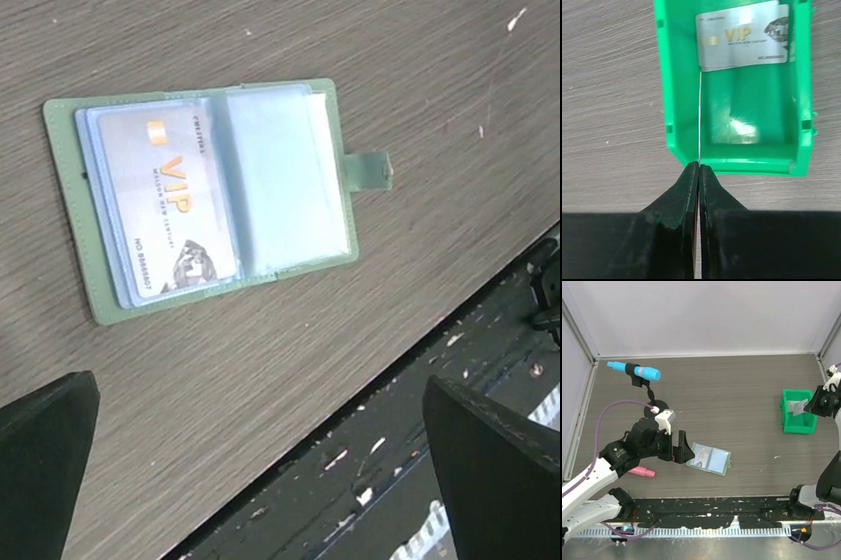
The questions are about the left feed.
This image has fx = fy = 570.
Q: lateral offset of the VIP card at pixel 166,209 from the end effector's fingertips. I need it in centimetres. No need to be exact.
Measured left/right from the fingertips, the VIP card at pixel 166,209 sits 5 centimetres left.

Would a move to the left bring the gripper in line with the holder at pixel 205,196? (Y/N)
Y.

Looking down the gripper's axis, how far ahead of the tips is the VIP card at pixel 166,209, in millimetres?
Only counting the approach direction, the VIP card at pixel 166,209 is forward of the fingertip plane by 132 millimetres.

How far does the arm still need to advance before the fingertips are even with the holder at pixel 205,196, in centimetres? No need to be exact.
The gripper's remaining advance to be level with the holder at pixel 205,196 is 14 centimetres.

